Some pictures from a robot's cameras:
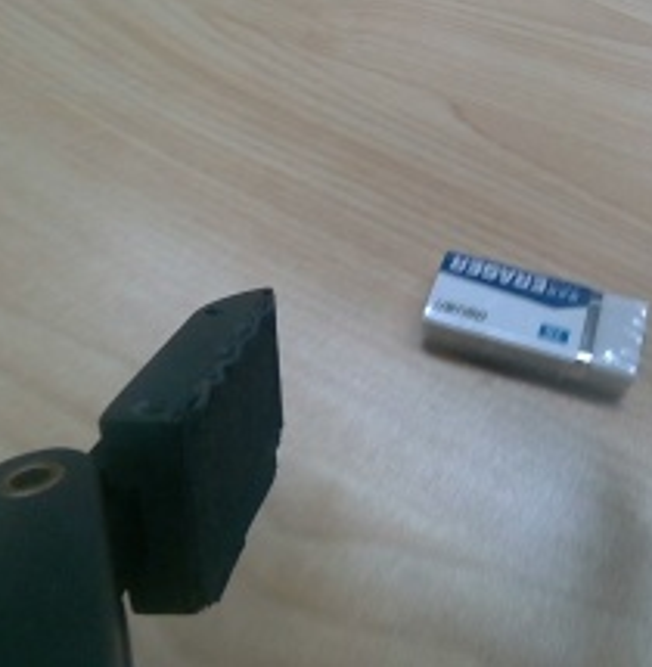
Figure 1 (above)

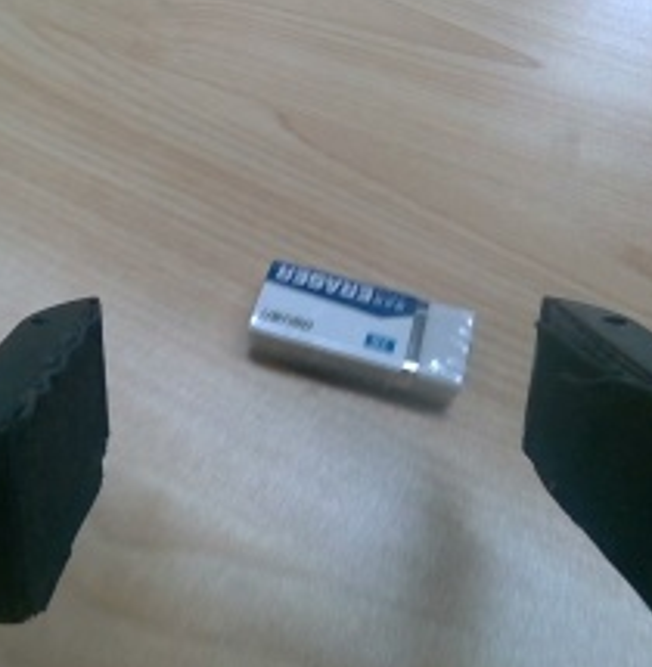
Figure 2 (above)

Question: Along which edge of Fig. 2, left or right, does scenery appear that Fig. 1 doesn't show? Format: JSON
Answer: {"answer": "right"}

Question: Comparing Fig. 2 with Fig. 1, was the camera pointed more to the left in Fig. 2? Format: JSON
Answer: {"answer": "no"}

